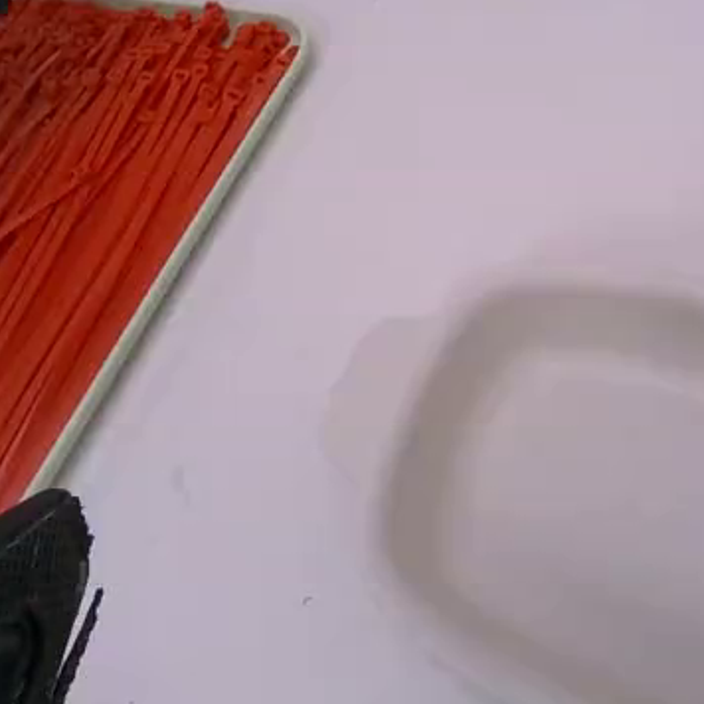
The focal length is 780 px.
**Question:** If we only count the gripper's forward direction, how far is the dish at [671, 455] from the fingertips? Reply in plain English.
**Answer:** Counting only the direction the gripper points, the dish at [671, 455] is ahead of the jaw tips by 5.9 inches.

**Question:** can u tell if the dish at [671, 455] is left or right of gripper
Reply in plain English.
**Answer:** Relative to my fingers, the dish at [671, 455] is on my right.

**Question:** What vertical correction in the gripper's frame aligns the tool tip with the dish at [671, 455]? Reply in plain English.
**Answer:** The gripper's vertical error to the dish at [671, 455], expressed in its own frame, is 4.7 inches down.

